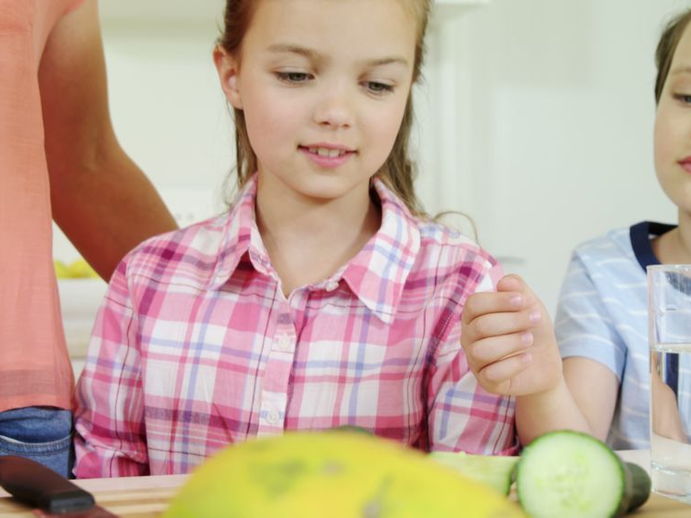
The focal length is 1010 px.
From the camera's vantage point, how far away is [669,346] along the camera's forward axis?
687 mm

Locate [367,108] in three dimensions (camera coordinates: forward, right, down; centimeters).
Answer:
(108, 2, -16)

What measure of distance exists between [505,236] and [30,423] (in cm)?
188

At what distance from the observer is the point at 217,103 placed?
259 centimetres

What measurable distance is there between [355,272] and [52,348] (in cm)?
35

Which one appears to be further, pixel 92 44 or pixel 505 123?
pixel 505 123

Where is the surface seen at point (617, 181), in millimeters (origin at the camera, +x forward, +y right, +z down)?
(2852, 770, -220)

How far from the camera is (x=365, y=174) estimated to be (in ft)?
3.70

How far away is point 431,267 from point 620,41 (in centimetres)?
189

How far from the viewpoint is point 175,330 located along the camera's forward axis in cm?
116

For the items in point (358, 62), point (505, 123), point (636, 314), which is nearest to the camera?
point (358, 62)

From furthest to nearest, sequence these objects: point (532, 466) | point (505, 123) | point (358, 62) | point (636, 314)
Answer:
point (505, 123) → point (636, 314) → point (358, 62) → point (532, 466)

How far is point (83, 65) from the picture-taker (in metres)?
1.31

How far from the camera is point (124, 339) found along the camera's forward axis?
1195 mm

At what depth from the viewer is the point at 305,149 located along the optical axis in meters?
1.11

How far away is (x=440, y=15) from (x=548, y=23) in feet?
1.32

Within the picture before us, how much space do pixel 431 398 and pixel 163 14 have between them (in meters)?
1.65

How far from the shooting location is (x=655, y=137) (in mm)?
1293

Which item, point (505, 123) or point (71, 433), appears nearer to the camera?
point (71, 433)

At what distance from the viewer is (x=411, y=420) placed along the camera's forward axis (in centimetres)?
111

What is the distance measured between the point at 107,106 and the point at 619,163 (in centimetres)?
185

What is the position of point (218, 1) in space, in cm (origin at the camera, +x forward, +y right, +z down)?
(242, -30, -61)
